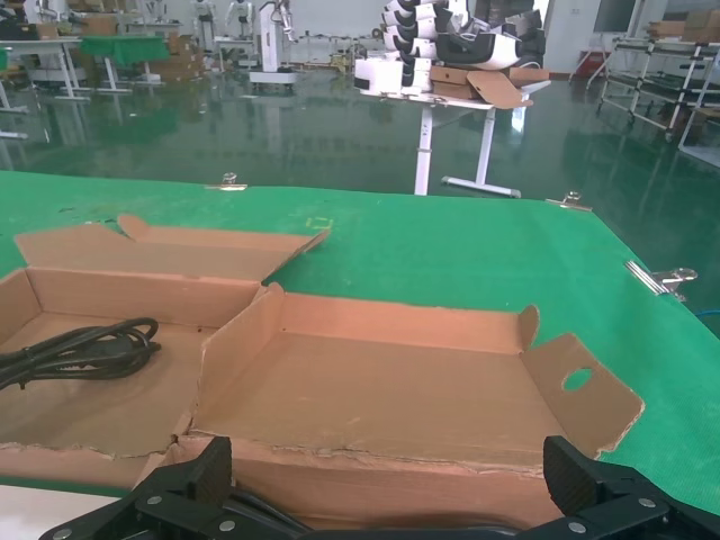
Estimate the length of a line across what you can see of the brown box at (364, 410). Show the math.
Real size ≈ 24.8 cm
Endpoints: (198, 396), (624, 433)
Size in pixels = √((624 − 198)² + (433 − 396)²) = 428 px
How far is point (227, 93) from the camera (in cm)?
449.0
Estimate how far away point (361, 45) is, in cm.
471.7
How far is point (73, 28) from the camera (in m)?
4.32
